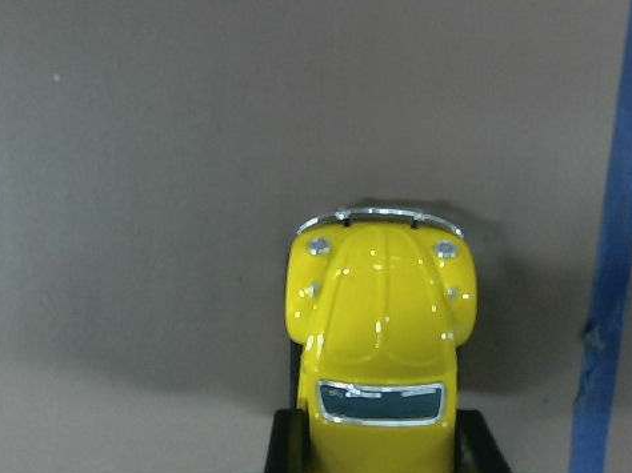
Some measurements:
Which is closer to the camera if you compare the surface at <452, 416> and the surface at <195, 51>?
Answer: The surface at <452, 416>
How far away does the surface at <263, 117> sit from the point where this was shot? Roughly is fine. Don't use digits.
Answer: Six inches
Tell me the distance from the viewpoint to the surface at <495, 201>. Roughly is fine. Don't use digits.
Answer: Six inches
